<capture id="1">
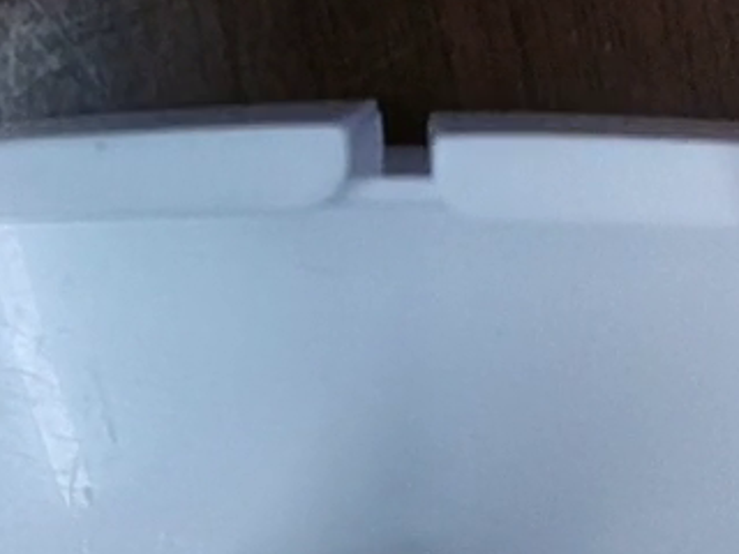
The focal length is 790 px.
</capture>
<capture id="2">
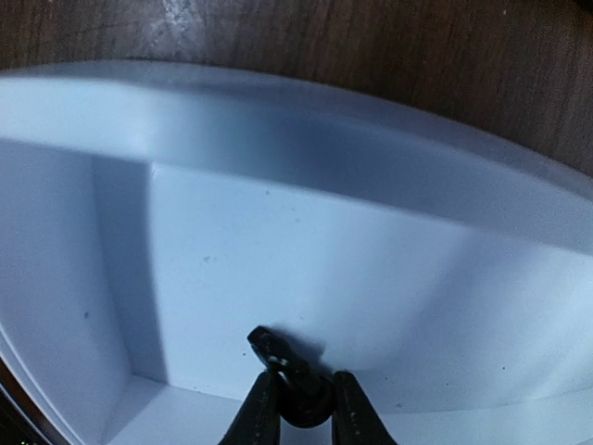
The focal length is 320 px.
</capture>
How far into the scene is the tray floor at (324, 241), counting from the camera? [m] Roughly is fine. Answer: approximately 0.07 meters
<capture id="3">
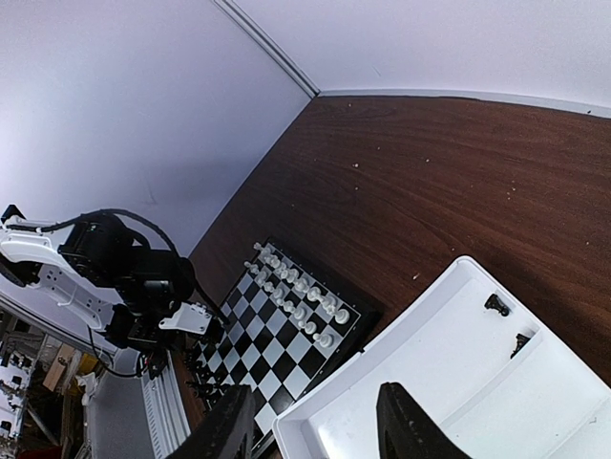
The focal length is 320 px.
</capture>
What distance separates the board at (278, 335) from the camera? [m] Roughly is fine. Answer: approximately 0.42 meters
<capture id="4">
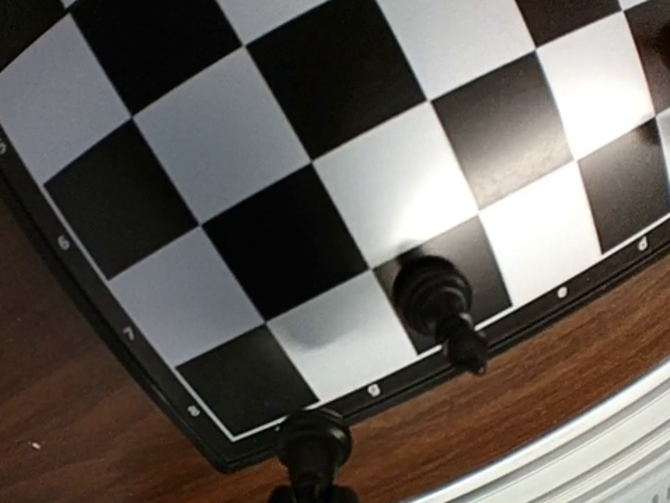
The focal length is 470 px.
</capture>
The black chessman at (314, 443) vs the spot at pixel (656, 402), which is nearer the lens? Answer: the black chessman at (314, 443)
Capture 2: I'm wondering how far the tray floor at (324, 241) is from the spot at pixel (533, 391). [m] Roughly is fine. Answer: approximately 0.14 meters
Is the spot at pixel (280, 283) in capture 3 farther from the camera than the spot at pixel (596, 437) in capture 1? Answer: yes
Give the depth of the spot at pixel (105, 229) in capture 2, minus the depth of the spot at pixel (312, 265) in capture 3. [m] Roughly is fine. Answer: -0.39 meters
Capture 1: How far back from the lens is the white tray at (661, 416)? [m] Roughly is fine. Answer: approximately 0.09 meters
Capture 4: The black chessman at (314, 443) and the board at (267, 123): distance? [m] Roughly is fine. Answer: approximately 0.07 meters
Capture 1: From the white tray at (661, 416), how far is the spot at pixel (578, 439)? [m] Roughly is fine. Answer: approximately 0.01 meters
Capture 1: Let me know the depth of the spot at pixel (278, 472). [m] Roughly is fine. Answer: approximately 0.09 meters
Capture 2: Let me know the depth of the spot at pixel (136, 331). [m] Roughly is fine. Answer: approximately 0.08 meters
